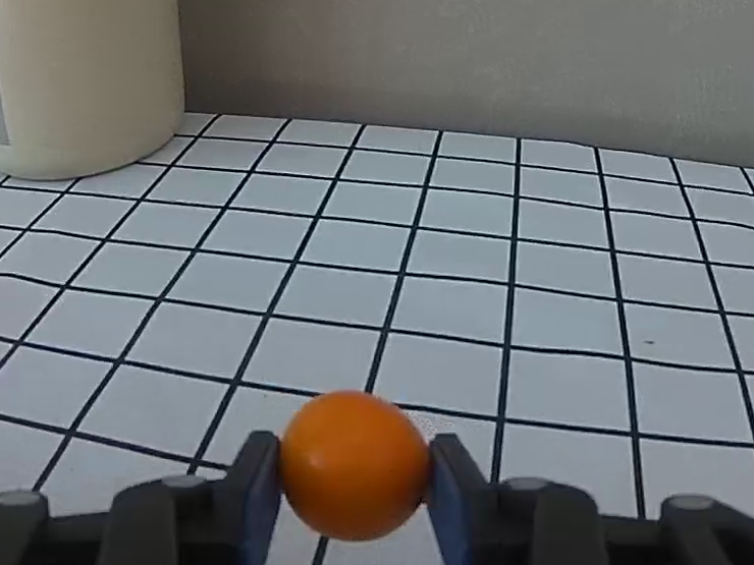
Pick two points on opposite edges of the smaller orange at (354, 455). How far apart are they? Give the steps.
True size ≈ 2.7 cm
Edges: (354, 391), (354, 540)
Size in the image = 540 - 391 = 149 px
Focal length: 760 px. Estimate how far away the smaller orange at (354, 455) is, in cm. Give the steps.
Distance from the camera = focal length × true size / size in the image = 760 × 2.7 / 149 = 13.8 cm
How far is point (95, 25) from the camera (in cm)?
35.6
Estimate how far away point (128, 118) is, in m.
0.392
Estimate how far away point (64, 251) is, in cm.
33.5
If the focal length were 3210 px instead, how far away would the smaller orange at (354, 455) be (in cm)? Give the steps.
Distance from the camera = focal length × true size / size in the image = 3210 × 2.7 / 149 = 58.2 cm
